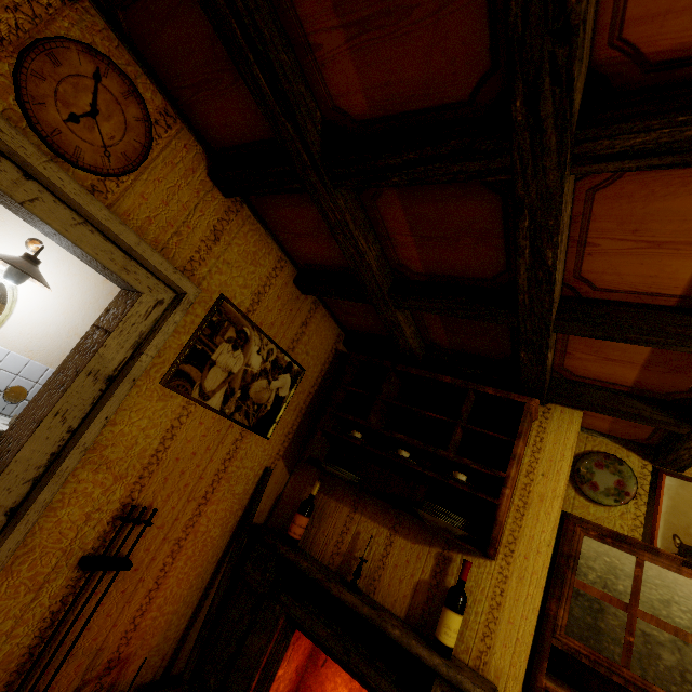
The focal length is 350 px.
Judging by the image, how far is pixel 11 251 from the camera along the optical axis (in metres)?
3.17

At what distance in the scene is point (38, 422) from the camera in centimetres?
143

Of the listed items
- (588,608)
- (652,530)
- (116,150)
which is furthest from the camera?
(652,530)

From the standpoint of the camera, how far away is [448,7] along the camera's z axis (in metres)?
0.89

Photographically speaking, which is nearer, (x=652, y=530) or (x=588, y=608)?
(x=588, y=608)

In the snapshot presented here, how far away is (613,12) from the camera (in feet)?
2.54

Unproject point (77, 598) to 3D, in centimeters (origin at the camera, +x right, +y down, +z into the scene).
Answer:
(-126, 118, 162)

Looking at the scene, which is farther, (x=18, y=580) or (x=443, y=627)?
(x=443, y=627)

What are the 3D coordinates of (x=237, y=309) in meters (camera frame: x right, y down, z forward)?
(-0.66, -0.22, 2.09)

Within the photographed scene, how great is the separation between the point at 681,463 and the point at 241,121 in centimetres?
321

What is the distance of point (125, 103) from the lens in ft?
4.74

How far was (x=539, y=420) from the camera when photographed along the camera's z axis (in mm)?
2336

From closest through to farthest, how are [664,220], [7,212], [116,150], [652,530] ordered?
[664,220] < [116,150] < [652,530] < [7,212]

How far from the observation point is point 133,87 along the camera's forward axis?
57.3 inches

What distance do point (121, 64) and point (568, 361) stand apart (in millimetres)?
2605

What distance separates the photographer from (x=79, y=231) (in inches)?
55.1

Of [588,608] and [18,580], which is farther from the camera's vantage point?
[588,608]

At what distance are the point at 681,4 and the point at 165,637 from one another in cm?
344

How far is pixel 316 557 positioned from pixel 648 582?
75.8 inches

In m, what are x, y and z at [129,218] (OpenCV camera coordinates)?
(-0.97, -0.57, 1.54)

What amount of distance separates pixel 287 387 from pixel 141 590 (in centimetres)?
144

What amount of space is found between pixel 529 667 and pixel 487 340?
2.07m

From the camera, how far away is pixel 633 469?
2.45 m
